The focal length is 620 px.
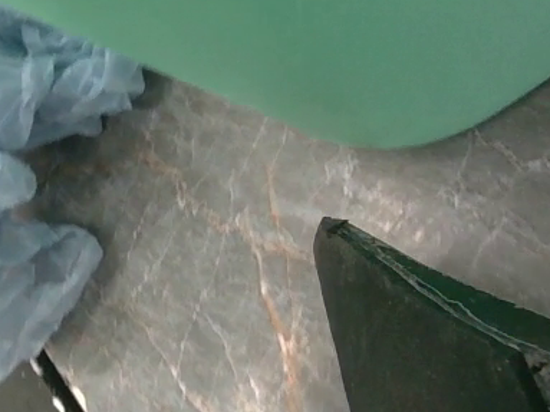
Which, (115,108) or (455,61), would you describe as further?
(115,108)

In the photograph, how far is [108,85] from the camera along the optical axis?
0.667 ft

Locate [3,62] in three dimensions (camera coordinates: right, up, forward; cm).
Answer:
(-9.2, 4.9, 19.6)

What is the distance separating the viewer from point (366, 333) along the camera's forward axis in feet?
0.41

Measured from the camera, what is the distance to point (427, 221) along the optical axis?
18.5 centimetres

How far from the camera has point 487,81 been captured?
16.4 cm

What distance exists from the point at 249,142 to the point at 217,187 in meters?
0.02

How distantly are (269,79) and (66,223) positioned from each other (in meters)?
0.15

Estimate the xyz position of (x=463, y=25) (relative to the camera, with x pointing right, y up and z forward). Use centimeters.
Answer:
(3.9, 3.9, 14.2)

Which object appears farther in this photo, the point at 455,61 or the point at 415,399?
the point at 455,61

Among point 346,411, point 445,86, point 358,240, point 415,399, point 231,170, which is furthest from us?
point 231,170

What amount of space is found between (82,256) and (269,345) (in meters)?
0.08

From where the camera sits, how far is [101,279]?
0.788 ft

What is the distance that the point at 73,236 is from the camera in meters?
0.24

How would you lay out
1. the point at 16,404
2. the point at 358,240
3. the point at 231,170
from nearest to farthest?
the point at 358,240
the point at 231,170
the point at 16,404

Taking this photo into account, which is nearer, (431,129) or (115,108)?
(431,129)

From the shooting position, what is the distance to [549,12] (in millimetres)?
151

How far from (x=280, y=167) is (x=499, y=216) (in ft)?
0.22

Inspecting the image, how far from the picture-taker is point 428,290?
0.11 m

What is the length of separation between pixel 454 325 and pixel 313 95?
0.235 feet

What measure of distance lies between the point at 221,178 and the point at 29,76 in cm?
7.5

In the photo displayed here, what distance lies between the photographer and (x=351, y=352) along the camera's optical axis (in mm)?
133

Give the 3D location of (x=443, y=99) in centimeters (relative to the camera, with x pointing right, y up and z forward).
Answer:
(4.1, 2.7, 16.5)
